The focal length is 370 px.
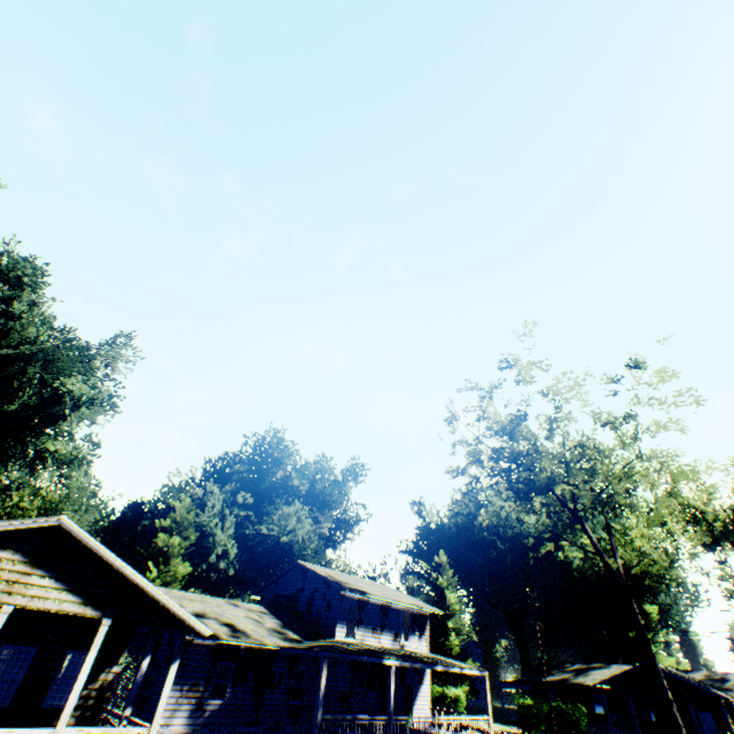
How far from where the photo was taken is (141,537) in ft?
133

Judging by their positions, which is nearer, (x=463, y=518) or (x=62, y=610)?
(x=62, y=610)

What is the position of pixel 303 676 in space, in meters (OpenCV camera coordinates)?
(-3.85, 18.69, 22.19)

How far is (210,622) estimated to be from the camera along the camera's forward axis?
20.0 m

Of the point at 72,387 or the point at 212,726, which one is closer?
the point at 212,726

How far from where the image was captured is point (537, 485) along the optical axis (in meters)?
23.0

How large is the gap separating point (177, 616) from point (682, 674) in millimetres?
53251

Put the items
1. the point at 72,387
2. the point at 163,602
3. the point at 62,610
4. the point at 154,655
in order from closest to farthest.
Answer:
1. the point at 62,610
2. the point at 163,602
3. the point at 154,655
4. the point at 72,387

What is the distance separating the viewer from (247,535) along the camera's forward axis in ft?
142

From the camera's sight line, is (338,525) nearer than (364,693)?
No

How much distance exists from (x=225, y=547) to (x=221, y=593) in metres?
9.23

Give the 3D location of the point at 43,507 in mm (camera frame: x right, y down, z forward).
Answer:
(-54155, 23483, 61344)

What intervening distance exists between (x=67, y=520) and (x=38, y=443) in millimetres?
32879

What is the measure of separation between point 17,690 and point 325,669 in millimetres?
11797

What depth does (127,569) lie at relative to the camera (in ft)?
37.9

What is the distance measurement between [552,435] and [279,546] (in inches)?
1355

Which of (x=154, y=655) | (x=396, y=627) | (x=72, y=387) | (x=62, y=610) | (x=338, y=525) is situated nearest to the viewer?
(x=62, y=610)

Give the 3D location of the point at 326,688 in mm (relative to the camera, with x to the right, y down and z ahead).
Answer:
(-2498, 19736, 22516)

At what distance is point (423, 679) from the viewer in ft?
92.2

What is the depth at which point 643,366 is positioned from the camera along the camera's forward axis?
21109 millimetres

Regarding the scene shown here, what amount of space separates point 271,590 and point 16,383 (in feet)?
100

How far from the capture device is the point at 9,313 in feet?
113

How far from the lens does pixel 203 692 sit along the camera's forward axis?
1814cm
